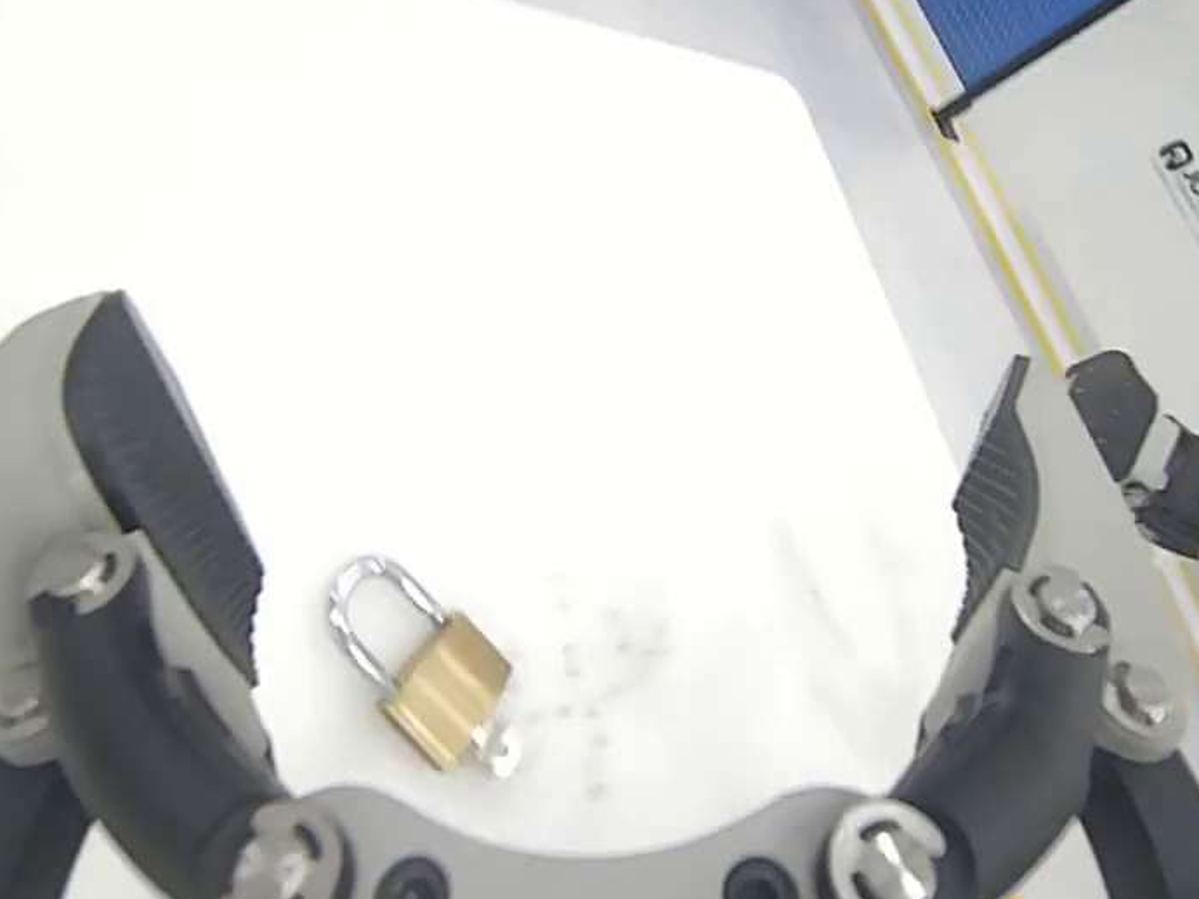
Q1. How far into the scene is the small brass padlock at 446,698, counting from the camera? Tell me briefly.
A1. The small brass padlock at 446,698 has a depth from the camera of 0.298 meters.

Q2. The small brass padlock at 446,698, length end to end? Tell me briefly.
A2. The longest visible dimension of the small brass padlock at 446,698 is 0.099 meters.

Q3. open gripper how much for the small brass padlock at 446,698? Tell me briefly.
A3. Width-wise, the small brass padlock at 446,698 comes in at 0.043 meters.

